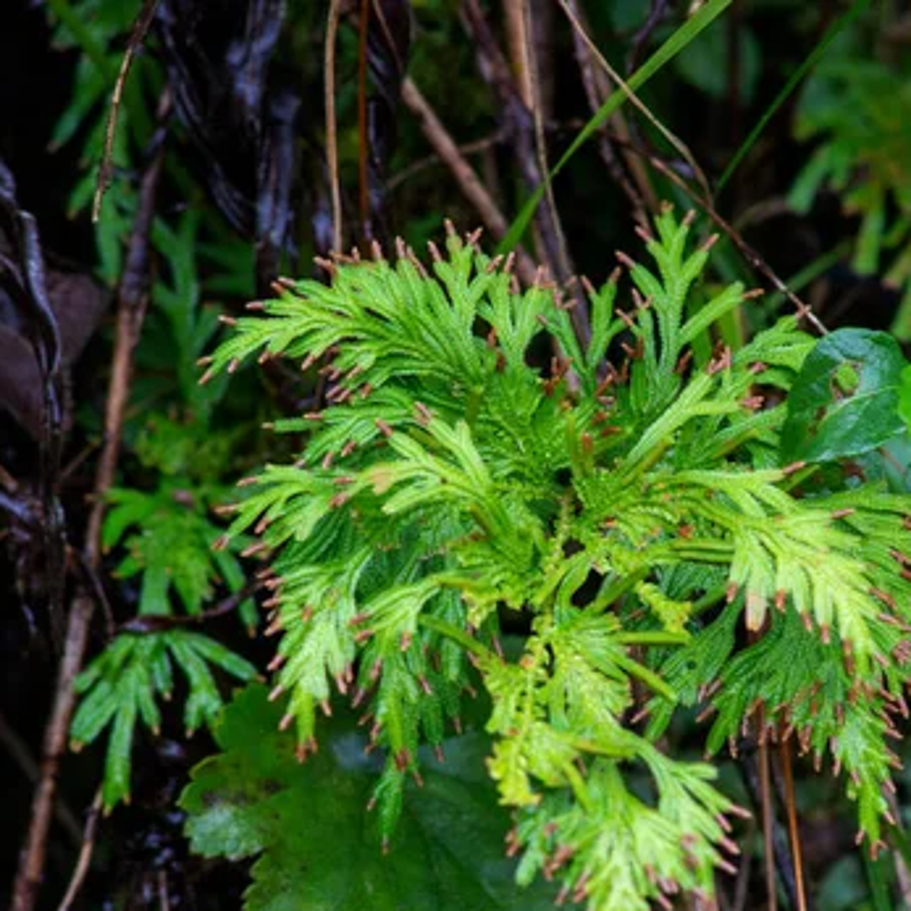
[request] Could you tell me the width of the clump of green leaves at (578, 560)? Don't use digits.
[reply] One hundred sixty-four millimetres
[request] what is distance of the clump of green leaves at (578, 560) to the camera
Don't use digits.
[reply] Four hundred twenty-four millimetres
